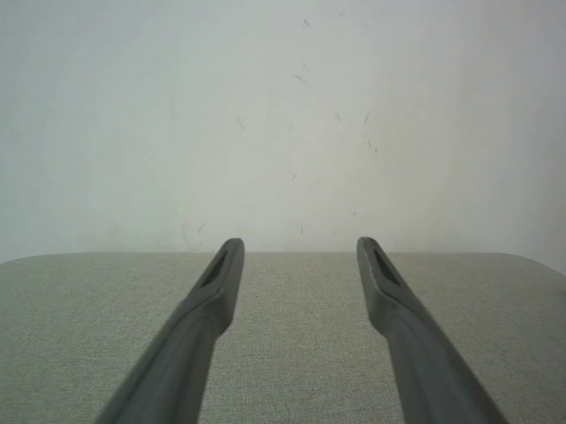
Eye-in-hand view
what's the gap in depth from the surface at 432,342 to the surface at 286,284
37.8 cm
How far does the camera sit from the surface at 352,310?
38.3 cm
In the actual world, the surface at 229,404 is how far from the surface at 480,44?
75.1 cm
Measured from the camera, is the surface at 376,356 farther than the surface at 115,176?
No
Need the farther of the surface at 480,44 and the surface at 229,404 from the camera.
The surface at 480,44
